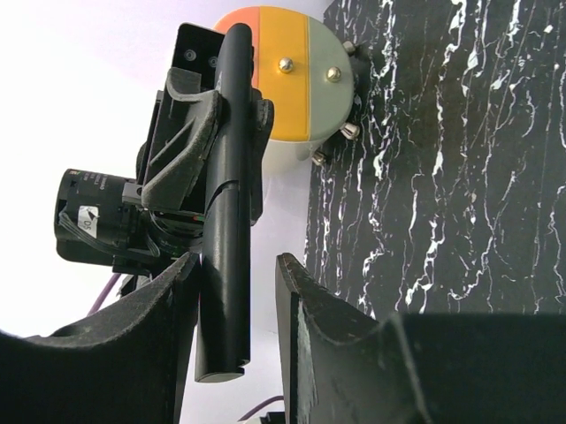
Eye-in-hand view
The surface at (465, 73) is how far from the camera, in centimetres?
It's roughly 41.9 cm from the lens.
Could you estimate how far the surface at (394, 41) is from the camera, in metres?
Approximately 0.551 m.
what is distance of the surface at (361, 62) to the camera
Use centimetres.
I'd say 64.4 cm.
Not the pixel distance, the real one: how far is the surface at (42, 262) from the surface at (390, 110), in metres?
That's roughly 0.650 m.
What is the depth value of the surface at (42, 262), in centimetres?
It's about 67.1 cm away.
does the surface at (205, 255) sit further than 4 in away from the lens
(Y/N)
Y
